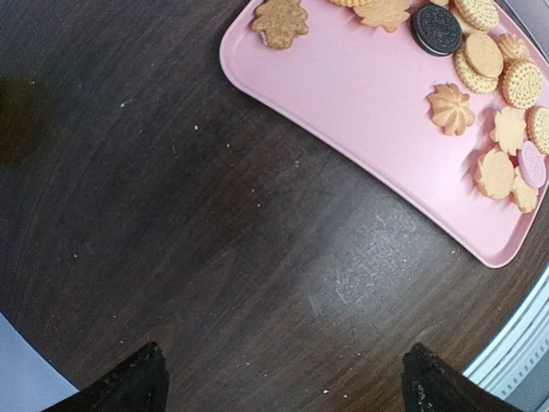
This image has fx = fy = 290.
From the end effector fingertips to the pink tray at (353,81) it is 0.184 m.
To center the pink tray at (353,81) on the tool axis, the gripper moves 0.049 m to the right and 0.096 m up.
